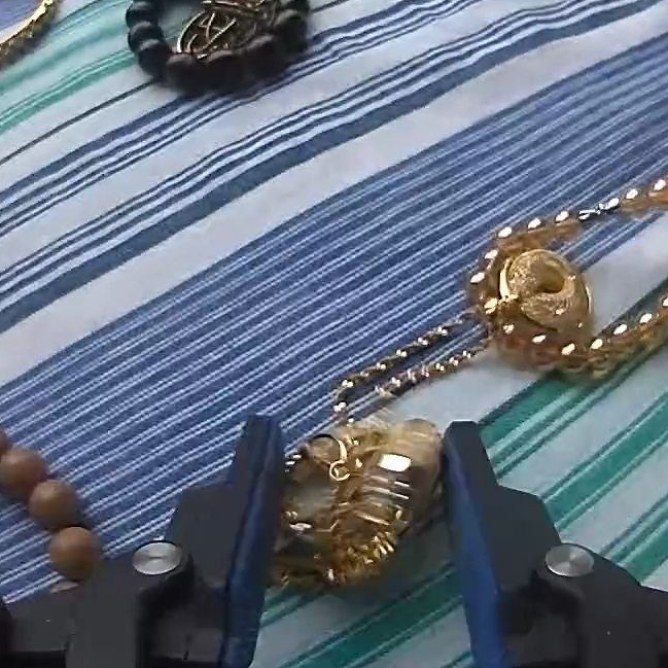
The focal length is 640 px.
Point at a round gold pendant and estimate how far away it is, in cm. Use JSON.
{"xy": [539, 299], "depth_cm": 13.7}
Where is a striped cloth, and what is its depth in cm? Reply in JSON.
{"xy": [570, 10], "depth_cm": 20.1}
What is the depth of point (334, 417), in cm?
13.3
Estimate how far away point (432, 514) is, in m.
0.121
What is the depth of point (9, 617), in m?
0.067
